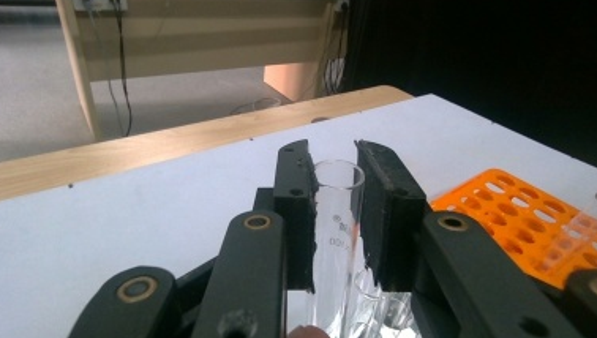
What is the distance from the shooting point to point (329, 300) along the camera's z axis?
9.8 centimetres

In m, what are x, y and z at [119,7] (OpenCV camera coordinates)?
(-0.669, -0.605, 1.264)

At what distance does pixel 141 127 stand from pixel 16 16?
2.773 meters

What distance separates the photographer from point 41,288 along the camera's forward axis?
23.7 centimetres

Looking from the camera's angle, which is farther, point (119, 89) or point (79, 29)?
point (119, 89)

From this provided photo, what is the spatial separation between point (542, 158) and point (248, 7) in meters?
1.407

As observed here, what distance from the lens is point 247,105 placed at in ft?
6.881

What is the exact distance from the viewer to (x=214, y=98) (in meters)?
2.114

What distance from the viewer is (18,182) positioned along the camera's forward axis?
352 millimetres

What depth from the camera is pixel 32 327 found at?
0.215m

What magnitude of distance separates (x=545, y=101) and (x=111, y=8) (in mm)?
1511

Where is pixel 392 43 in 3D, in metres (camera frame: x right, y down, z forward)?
(0.399, -0.534, 1.448)

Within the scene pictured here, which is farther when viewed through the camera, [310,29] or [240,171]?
[310,29]

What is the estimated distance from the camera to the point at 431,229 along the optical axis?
0.235 ft

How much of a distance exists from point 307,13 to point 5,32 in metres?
2.772

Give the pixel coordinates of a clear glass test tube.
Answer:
[332,237]

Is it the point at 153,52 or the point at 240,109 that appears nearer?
the point at 153,52

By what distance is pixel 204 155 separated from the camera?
396 millimetres
